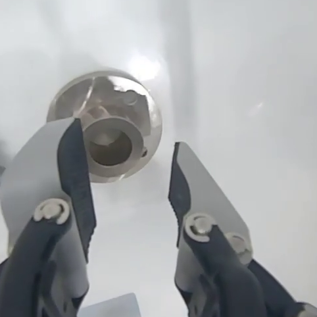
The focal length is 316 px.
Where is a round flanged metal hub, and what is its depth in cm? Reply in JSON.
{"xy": [105, 122], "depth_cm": 14.0}
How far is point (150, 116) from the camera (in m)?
0.151
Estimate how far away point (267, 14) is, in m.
0.155
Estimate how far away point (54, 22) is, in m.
0.136
